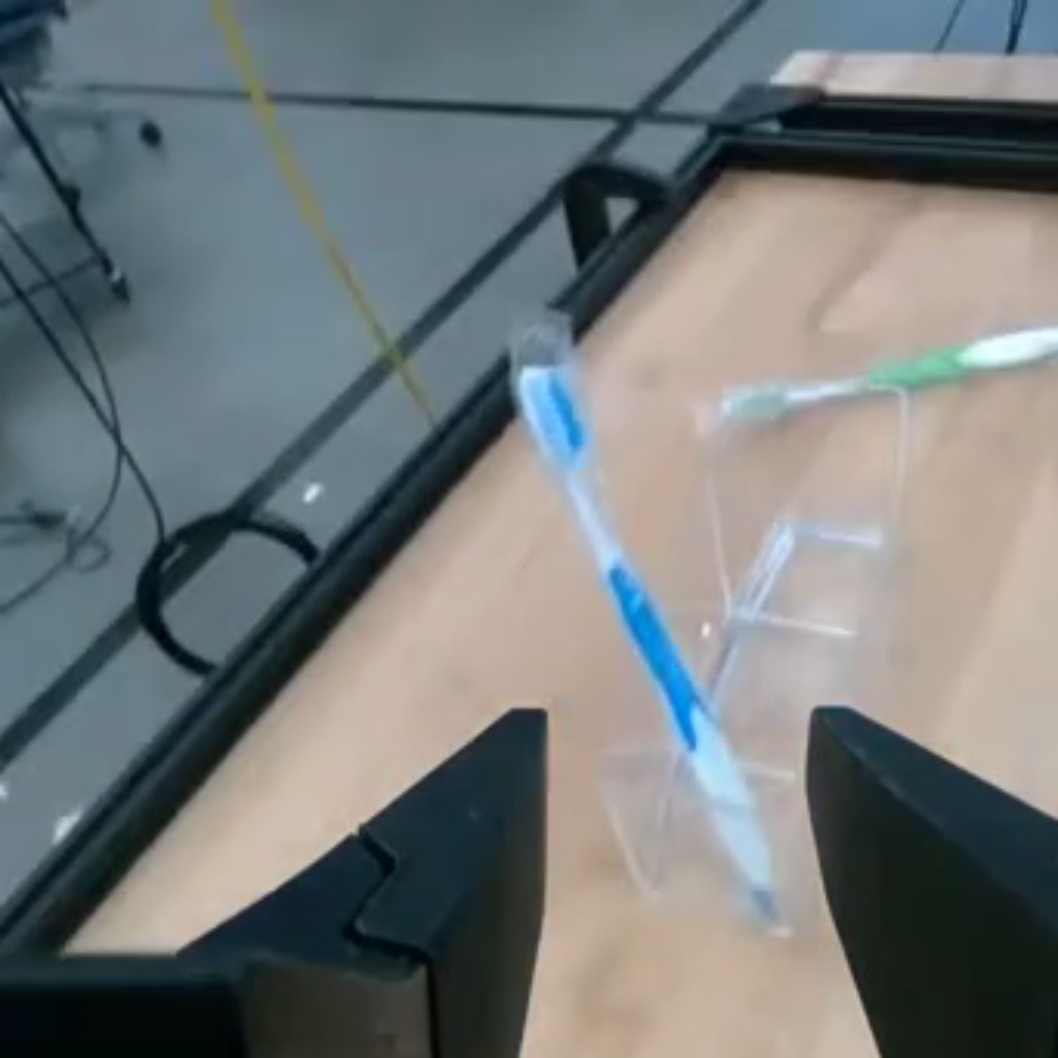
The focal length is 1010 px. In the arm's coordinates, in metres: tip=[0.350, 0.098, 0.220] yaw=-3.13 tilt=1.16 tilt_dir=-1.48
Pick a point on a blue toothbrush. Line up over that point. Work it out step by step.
Blue toothbrush: at (635, 632)
Spot straight below the gripper: below the picture
Error right in the picture ≈ -0.017 m
Error up in the picture ≈ 0.137 m
Picture right, in the arm's axes = (cos(yaw), sin(yaw)) = (cos(-3.13), sin(-3.13)) = (-1.000, -0.012)
Picture up, in the arm's axes = (-sin(yaw), cos(yaw)) = (0.012, -1.000)
Move = error right × picture right + error up × picture up = -0.017 × (-1.000, -0.012) + 0.137 × (0.012, -1.000) = (0.019, -0.137) m
New position = tip + move = (0.350, 0.098) + (0.019, -0.137) = (0.369, -0.039) m
Distance to move = √(0.019² + (-0.137)²) = 0.138 m
Lined up to begin with (within 0.02 m)? 0.138 ≥ 0.02, so no
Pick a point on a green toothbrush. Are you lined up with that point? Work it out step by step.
Green toothbrush: at (914, 369)
Spot straight below the gripper: below the picture
Error right in the picture ≈ 0.116 m
Error up in the picture ≈ 0.347 m
Picture right, in the arm's axes = (cos(yaw), sin(yaw)) = (cos(-3.13), sin(-3.13)) = (-1.000, -0.012)
Picture up, in the arm's axes = (-sin(yaw), cos(yaw)) = (0.012, -1.000)
Move = error right × picture right + error up × picture up = 0.116 × (-1.000, -0.012) + 0.347 × (0.012, -1.000) = (-0.112, -0.348) m
New position = tip + move = (0.350, 0.098) + (-0.112, -0.348) = (0.238, -0.250) m
Distance to move = √((-0.112)² + (-0.348)²) = 0.366 m
Lined up (within 0.02 m)? 0.366 ≥ 0.02, so no
